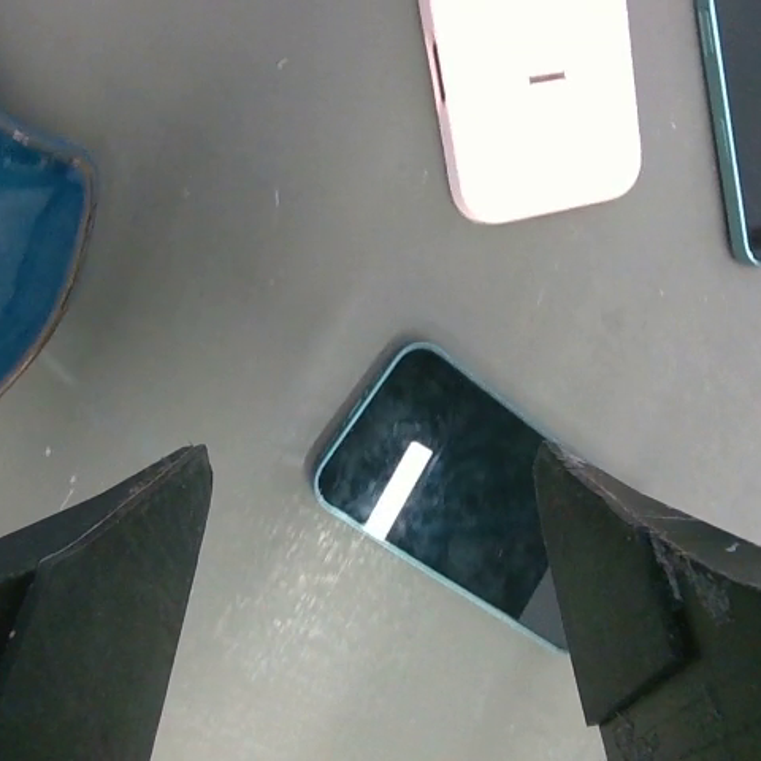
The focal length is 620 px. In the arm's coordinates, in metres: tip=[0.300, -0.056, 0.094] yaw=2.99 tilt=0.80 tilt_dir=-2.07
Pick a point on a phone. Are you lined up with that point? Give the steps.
Phone: pixel (427, 468)
Where the gripper would land if it went straight down: (301, 408)
Offset right in the image ≈ 0.046 m
Offset up in the image ≈ -0.024 m
Image right, in the arm's axes = (cos(yaw), sin(yaw)) = (cos(2.99), sin(2.99)) = (-0.989, 0.151)
Image up, in the arm's axes = (-sin(yaw), cos(yaw)) = (-0.151, -0.989)
Move = offset right * image right + offset up * image up = 0.046 * (-0.989, 0.151) + (-0.024) * (-0.151, -0.989) = (-0.042, 0.031) m
New position = tip + move = (0.300, -0.056) + (-0.042, 0.031) = (0.258, -0.025) m
Distance to move = sqrt((-0.042)^2 + 0.031^2) = 0.052 m
Lined up (within 0.02 m)? 0.052 >= 0.02, so no
